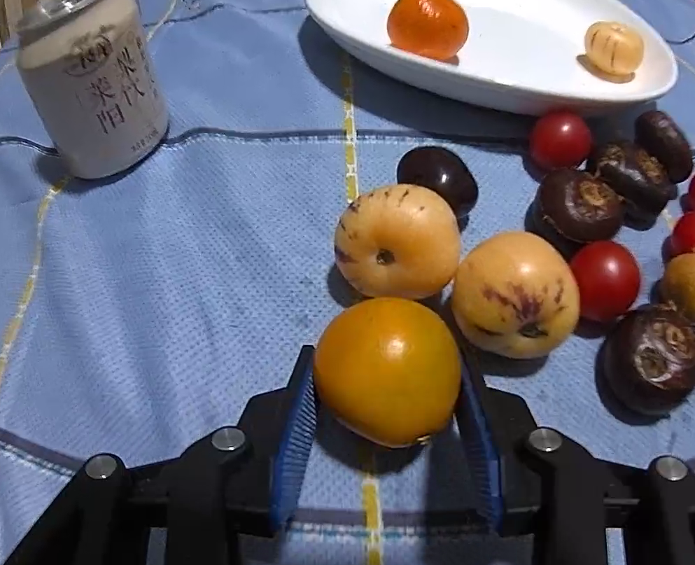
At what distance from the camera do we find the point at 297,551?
0.109 m

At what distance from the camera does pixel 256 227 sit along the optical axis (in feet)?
0.561

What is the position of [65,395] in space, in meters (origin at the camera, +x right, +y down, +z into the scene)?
(-0.107, 0.044, 0.133)

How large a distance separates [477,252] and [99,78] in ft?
0.547

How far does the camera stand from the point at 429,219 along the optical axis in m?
0.128

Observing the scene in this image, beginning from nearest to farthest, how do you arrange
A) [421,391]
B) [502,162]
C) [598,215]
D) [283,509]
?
[283,509], [421,391], [598,215], [502,162]

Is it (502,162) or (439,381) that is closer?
(439,381)

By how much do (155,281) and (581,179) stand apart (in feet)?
0.574

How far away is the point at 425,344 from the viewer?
0.100m

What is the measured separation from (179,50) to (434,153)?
21.4 cm

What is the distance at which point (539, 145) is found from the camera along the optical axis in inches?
6.74

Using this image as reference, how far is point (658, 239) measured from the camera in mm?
163

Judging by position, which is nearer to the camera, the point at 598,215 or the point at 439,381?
the point at 439,381

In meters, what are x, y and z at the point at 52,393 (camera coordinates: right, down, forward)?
(-0.114, 0.044, 0.133)

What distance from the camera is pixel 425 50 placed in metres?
0.199

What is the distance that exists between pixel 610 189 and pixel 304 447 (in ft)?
0.497

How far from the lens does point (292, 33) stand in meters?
0.257

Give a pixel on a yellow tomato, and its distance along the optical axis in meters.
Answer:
(388,371), 0.095 meters

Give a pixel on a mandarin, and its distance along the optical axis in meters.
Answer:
[428, 24], 0.190 meters

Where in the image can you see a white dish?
(504,79)
